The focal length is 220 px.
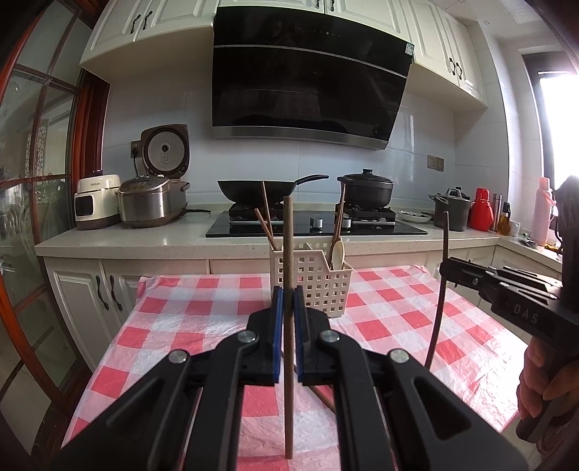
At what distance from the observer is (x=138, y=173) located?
964 mm

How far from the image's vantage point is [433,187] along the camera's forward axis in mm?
1297

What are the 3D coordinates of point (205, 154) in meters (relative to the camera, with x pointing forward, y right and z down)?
(1.022, -0.424, -0.426)

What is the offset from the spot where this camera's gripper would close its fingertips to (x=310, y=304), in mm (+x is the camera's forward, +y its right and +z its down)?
(273, 41, 88)

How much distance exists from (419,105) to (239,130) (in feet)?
3.93

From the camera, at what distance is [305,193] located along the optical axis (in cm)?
116.9

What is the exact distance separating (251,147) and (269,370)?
1126 mm

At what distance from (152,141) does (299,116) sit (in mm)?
705

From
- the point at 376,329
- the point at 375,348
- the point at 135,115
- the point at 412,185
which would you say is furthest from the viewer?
the point at 412,185

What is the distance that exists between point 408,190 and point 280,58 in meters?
1.08

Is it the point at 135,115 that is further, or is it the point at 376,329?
the point at 135,115

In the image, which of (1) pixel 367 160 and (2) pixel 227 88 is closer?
(2) pixel 227 88

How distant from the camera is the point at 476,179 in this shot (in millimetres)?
1098

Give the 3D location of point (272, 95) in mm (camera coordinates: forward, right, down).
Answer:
(830, -69, -623)

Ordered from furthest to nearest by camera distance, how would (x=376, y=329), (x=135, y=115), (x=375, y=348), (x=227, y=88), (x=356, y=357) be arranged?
(x=135, y=115), (x=227, y=88), (x=376, y=329), (x=375, y=348), (x=356, y=357)

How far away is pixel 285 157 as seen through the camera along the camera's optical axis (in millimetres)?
1098

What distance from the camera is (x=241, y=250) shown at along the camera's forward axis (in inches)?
22.35

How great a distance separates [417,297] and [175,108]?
4.310ft

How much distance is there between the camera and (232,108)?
846 millimetres

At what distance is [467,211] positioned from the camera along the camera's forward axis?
0.82 metres

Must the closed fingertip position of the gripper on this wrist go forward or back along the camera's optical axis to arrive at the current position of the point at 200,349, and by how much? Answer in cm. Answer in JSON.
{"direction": "forward", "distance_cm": 18.5}

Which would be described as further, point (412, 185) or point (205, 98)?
point (412, 185)

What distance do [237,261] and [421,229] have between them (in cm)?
75.6

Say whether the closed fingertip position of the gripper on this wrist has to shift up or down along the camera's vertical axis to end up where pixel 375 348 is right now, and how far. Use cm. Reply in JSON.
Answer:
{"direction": "down", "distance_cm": 15.3}

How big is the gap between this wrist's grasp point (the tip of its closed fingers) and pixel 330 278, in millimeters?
273

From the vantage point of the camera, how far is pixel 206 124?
3.210ft

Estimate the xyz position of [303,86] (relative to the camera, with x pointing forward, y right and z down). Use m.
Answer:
(0.814, 0.063, -0.663)
